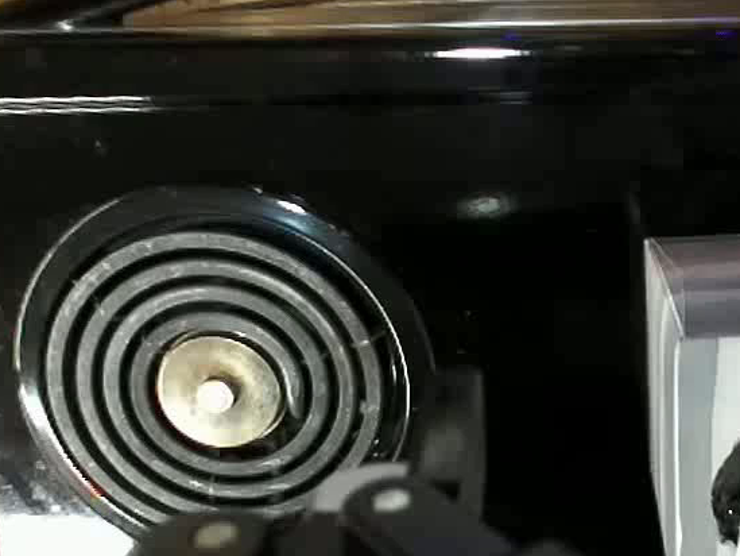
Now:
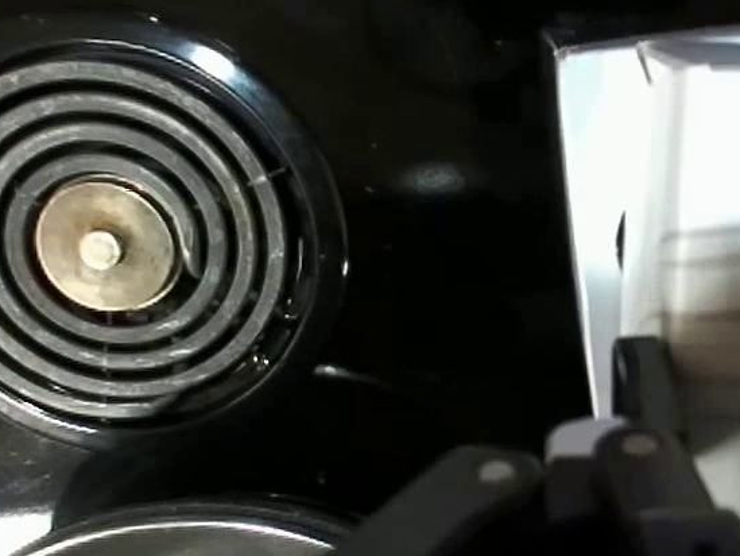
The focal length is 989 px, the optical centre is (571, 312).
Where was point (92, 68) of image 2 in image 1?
[219, 239]
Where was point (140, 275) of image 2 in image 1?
[249, 419]
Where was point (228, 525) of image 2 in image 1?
out of view
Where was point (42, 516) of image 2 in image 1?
out of view
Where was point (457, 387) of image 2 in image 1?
[528, 527]
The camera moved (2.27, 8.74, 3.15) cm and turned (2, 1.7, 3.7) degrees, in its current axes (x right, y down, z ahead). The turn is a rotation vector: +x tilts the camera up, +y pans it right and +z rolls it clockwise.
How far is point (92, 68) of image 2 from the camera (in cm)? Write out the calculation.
Match in image 1: (219, 239)
Lens distortion: small
With the camera's turn undone = (219, 239) rotated by (-2, -1.7, -3.7) degrees = (183, 297)
Parallax in y = 297 - 68 = 229 px
Pixels from centre = 297 - 312 = -15 px
Depth = (focal length * move down - pixels from centre * move ahead) / parallax = (989 * 8.74 - (-15) * 3.15) / 229 = (8643.86 - (-47.25)) / 229 = 8691.11 / 229 = 38.0 cm
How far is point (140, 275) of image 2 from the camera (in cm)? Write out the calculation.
Match in image 1: (249, 419)
Lens distortion: small
With the camera's turn undone = (249, 419) rotated by (-2, -1.7, -3.7) degrees = (223, 477)
Parallax in y = 477 - 275 = 202 px
Pixels from centre = 477 - 312 = 165 px
Depth = (focal length * move down - pixels from centre * move ahead) / parallax = (989 * 8.74 - 165 * 3.15) / 202 = (8643.86 - 519.75) / 202 = 8124.11 / 202 = 40.2 cm
